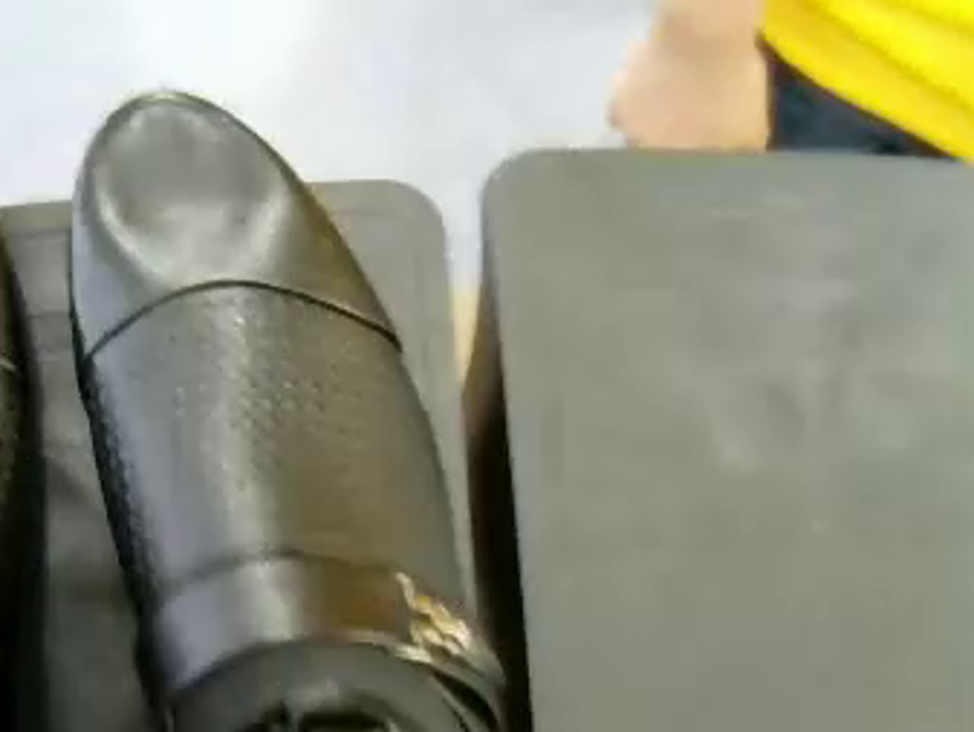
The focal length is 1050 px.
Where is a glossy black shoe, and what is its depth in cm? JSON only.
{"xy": [264, 447], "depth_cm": 23.1}
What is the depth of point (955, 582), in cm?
33.9
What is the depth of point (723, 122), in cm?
56.2
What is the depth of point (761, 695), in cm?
32.8
